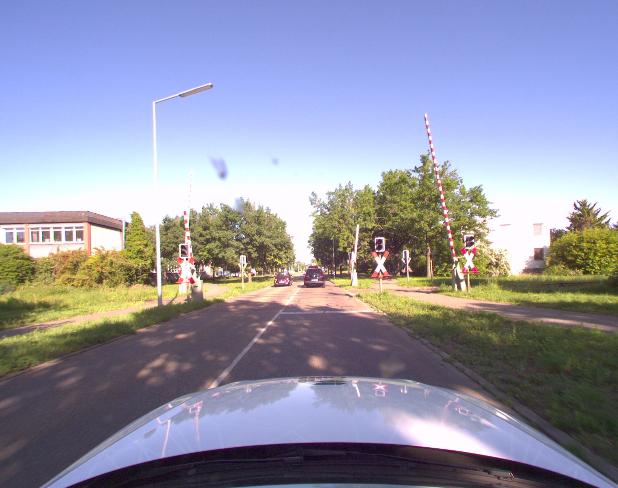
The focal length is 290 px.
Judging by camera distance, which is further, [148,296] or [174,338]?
[148,296]

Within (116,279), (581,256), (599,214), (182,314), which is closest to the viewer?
(182,314)

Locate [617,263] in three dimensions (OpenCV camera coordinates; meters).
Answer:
(12.19, 0.75, 10.99)

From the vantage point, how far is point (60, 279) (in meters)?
24.5

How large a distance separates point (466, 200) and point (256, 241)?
22453 mm

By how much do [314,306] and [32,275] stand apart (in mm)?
25974

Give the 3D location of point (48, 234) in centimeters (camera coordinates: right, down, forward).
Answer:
(-3310, -112, 3824)

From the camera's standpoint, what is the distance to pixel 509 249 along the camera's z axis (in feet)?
110

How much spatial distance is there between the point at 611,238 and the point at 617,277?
30851 millimetres

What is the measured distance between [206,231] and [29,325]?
84.0ft

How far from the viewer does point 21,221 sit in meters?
32.2

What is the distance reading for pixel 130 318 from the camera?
367 inches

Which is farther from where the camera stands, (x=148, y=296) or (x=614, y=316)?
(x=148, y=296)

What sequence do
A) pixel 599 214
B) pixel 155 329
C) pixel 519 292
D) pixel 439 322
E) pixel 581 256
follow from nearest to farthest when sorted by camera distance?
pixel 439 322
pixel 155 329
pixel 519 292
pixel 581 256
pixel 599 214

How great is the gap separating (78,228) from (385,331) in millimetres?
41833

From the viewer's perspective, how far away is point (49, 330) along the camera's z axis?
7.61 m

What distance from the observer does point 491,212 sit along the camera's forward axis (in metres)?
26.2

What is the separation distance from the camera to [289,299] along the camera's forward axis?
48.6 feet

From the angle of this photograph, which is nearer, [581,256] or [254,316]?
[254,316]

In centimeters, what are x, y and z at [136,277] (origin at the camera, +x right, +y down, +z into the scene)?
(-1710, 330, 2923)

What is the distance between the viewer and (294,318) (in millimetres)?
8680

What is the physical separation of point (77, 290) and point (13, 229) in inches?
672

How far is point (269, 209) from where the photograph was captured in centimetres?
3717
